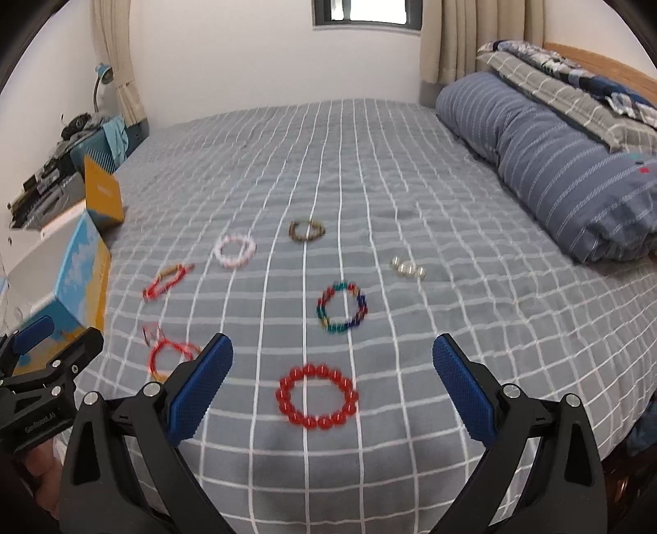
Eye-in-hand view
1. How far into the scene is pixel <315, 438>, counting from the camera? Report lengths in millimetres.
approx. 188 millimetres
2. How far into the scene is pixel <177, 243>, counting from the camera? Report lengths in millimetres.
approx. 390 millimetres
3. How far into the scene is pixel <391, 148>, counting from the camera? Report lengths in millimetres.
approx. 685 millimetres
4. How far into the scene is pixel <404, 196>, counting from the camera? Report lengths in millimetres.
approx. 483 millimetres
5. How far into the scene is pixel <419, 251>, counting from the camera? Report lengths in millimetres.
approx. 351 millimetres
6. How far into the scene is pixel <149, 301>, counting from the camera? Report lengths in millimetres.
approx. 294 millimetres
